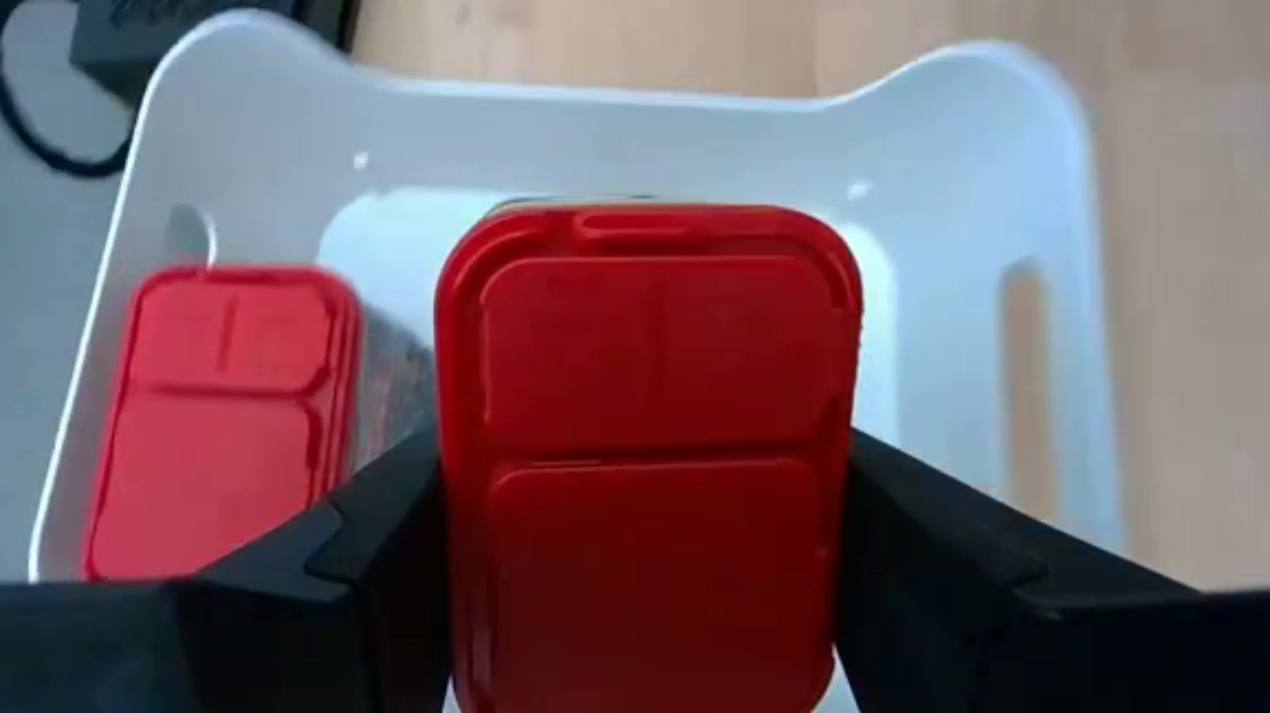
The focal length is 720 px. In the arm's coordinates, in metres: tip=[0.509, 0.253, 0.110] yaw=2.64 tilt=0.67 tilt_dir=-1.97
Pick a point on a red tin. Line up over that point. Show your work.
Red tin: at (648, 450)
Where the gripper would land: (637, 448)
Offset right in the picture ≈ 0.001 m
Offset up in the picture ≈ -0.005 m
Picture right, in the arm's axes = (cos(yaw), sin(yaw)) = (cos(2.64), sin(2.64)) = (-0.877, 0.481)
Picture up, in the arm's axes = (-sin(yaw), cos(yaw)) = (-0.481, -0.877)
Move = offset right × picture right + offset up × picture up = 0.001 × (-0.877, 0.481) + (-0.005) × (-0.481, -0.877) = (0.002, 0.005) m
Goal = tip + move = (0.509, 0.253) + (0.002, 0.005) = (0.511, 0.258) m
Length of the move = √(0.002² + 0.005²) = 0.005 m
Lined up to begin with (within 0.02 m)? 0.005 < 0.02, so yes
